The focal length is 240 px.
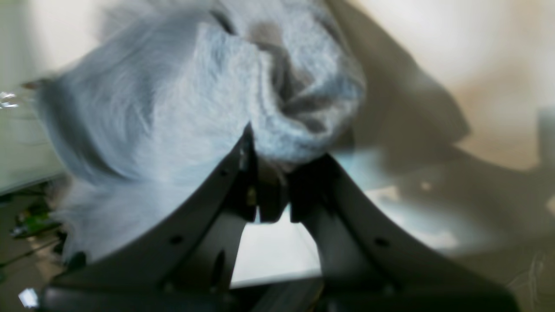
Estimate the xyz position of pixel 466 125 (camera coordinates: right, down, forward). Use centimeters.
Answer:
(12.4, -2.0, 15.6)

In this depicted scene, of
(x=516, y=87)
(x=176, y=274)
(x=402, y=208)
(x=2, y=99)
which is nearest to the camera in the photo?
(x=176, y=274)

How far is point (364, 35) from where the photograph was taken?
0.583ft

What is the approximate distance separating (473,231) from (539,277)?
46mm

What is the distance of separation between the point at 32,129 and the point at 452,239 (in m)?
0.911

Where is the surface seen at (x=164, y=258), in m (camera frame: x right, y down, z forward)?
(-0.025, 0.022, 0.052)

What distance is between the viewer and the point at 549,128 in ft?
0.442

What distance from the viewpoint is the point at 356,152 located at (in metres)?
0.204

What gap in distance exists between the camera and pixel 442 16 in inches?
5.94

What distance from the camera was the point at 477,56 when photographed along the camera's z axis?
0.478 feet

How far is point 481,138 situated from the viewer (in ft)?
0.503

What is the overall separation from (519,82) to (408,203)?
0.103 metres

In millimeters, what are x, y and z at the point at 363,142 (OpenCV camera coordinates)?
(70, -11, 198)

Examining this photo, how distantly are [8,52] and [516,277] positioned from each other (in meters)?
1.143

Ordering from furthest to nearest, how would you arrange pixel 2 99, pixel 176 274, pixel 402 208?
pixel 2 99, pixel 402 208, pixel 176 274

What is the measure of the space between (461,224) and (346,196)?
0.503ft

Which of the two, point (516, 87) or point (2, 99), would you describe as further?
point (2, 99)

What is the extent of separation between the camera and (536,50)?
13.1cm

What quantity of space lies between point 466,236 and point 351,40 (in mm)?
169

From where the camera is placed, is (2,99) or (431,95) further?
(2,99)

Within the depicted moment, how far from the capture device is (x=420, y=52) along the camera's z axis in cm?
16.1

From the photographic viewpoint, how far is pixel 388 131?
0.606ft

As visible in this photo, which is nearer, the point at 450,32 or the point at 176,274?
the point at 176,274
